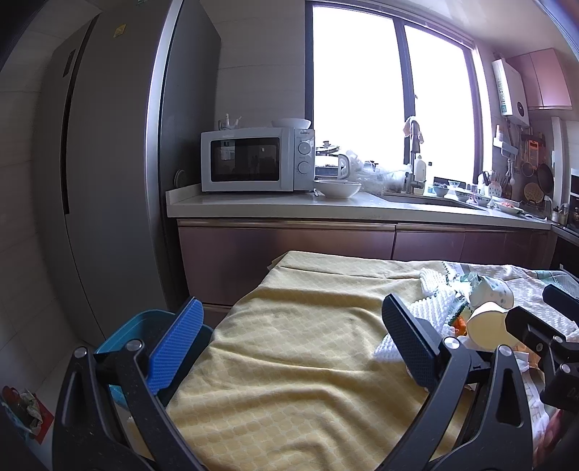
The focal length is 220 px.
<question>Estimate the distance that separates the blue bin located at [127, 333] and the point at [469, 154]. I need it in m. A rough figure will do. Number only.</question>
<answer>2.09</answer>
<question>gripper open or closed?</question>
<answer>Open</answer>
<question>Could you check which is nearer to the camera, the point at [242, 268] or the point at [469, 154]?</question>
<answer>point at [242, 268]</answer>
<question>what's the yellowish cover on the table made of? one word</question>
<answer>Fabric</answer>
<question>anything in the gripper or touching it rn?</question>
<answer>No, there's nothing between the blue-padded fingers.</answer>
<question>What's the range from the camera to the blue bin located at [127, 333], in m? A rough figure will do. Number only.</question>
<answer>0.29</answer>
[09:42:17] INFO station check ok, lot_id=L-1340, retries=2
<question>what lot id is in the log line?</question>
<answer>L-1340</answer>
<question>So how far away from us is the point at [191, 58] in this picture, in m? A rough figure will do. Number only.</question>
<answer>0.64</answer>
